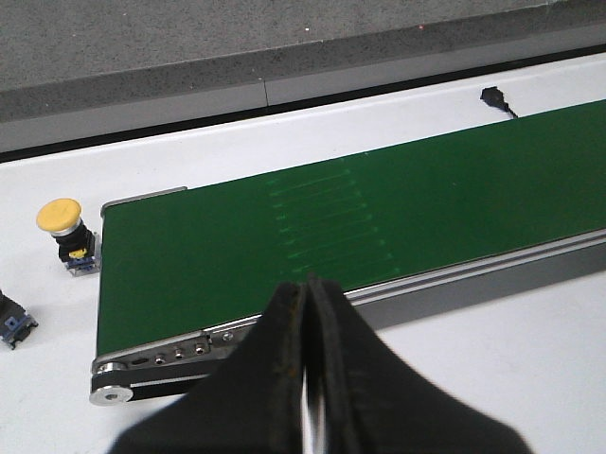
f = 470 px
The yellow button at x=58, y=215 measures 4 centimetres across.
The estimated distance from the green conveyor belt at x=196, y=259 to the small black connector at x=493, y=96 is 44 centimetres.
